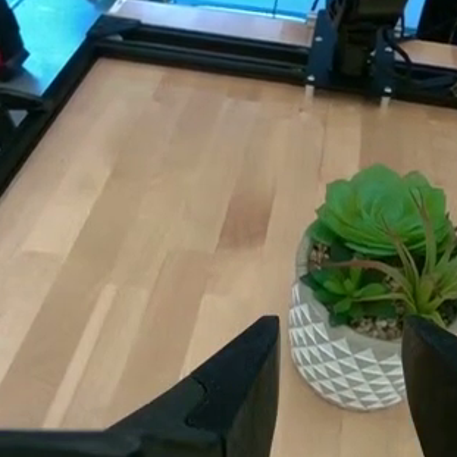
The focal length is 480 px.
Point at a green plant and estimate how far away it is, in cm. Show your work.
Pixel: (368, 210)
Opposite edges: (324, 200), (451, 226)
Apparent size = √((451 - 324)² + (226 - 200)²) = 130 px
Actual size ≈ 8.7 cm
Depth = focal length · actual size / apparent size = 480 · 8.7 / 130 = 32.1 cm
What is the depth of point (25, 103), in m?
0.56
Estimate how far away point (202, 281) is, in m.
0.47
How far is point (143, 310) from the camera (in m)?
0.44
